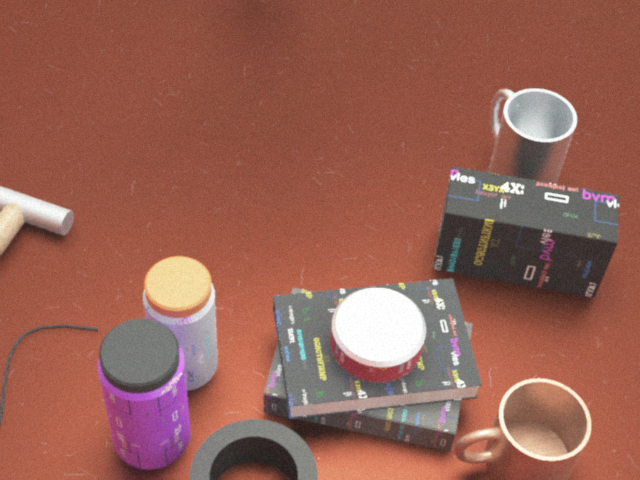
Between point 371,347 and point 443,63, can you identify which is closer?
point 371,347

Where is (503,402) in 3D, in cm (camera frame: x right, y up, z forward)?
(16.1, -14.2, 98.5)

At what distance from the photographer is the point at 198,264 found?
98.3 cm

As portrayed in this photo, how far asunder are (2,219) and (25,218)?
0.025m

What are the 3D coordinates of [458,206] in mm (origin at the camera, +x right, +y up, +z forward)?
(135, 33, 1097)

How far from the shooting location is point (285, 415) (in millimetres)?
1050

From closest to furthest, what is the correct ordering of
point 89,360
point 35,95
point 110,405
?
point 110,405 → point 89,360 → point 35,95

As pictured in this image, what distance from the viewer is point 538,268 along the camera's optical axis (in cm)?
113.2

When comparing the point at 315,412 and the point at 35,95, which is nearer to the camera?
the point at 315,412

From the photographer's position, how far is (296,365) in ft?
3.342

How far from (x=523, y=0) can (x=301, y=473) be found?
0.740 m

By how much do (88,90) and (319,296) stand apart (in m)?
0.419

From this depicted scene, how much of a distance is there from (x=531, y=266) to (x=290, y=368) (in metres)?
0.280

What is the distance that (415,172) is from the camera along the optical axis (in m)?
1.245

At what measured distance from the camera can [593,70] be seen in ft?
4.458

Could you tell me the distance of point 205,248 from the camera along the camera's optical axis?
116.7 cm

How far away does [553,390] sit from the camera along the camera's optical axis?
100.6cm

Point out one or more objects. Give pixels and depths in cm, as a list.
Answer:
- jar (185, 313): 96.1 cm
- mug (534, 428): 105.3 cm
